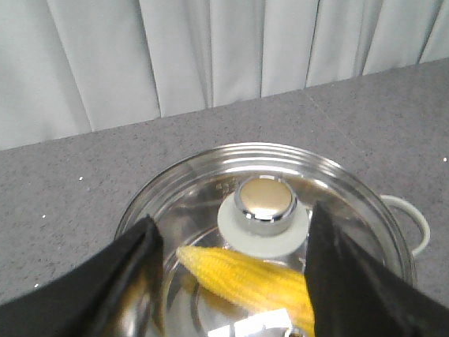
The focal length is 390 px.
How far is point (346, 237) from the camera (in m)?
0.10
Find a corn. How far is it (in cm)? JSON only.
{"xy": [260, 286], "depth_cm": 33.3}
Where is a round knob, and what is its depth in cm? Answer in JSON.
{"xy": [266, 200], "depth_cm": 27.5}
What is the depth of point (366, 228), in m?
0.35
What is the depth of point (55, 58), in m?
0.54
